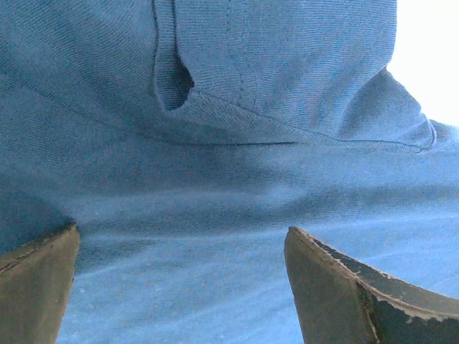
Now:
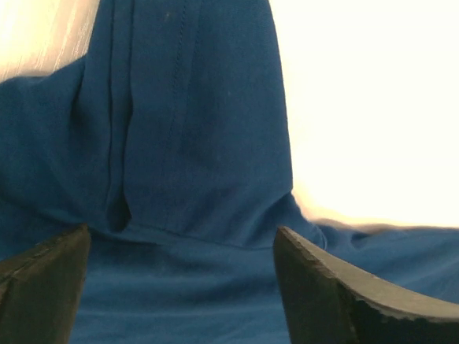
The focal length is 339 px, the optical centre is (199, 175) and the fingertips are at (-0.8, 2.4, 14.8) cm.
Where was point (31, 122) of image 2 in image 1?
out of view
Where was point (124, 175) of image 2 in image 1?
[177, 24]
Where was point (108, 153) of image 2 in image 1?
out of view
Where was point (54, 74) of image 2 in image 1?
out of view
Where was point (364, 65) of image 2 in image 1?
out of view
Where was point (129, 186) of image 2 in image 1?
[185, 44]
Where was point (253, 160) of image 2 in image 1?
[349, 7]
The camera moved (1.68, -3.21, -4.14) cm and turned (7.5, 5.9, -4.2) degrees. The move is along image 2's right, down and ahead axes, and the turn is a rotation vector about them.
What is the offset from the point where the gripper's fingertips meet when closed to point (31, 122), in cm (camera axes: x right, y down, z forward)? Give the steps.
Match in image 1: out of view, so can't triangulate
Estimated depth: about 13.3 cm
Right of the camera = (x - centre x) * depth / focal length = (31 - 199) * 13.3 / 339 = -6.6 cm
Down from the camera = (y - centre y) * depth / focal length = (122 - 175) * 13.3 / 339 = -2.1 cm
From the fingertips = (right, down, depth) - fingertips = (-6.6, -2.1, 13.3) - (-0.8, 2.4, 14.8) = (-5.8, -4.5, -1.5) cm
Would closing now pinch that exact spot? no
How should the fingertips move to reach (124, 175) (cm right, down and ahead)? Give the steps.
Match in image 1: (177, 24)
Lens distortion: small
Without the rotation = (177, 24) rotated by (-7.5, -5.9, 4.2) degrees = (153, 71)
Parallax in y = 71 - 175 = -104 px
Pixels from centre = 71 - 175 = -104 px
Depth = (focal length * move down - pixels from centre * move ahead) / parallax = (339 * (-3.21) - (-104) * (-4.14)) / (-104) = (-1088.19 - 430.56) / (-104) = -1518.75 / (-104) = 14.6 cm
Right of the camera = (x - centre x) * depth / focal length = (124 - 199) * 14.6 / 339 = -3.2 cm
Down from the camera = (y - centre y) * depth / focal length = (175 - 175) * 14.6 / 339 = 0.0 cm
From the fingertips = (right, down, depth) - fingertips = (-3.2, 0.0, 14.6) - (-0.8, 2.4, 14.8) = (-2.4, -2.4, -0.2) cm
Would closing now pinch that exact spot? no
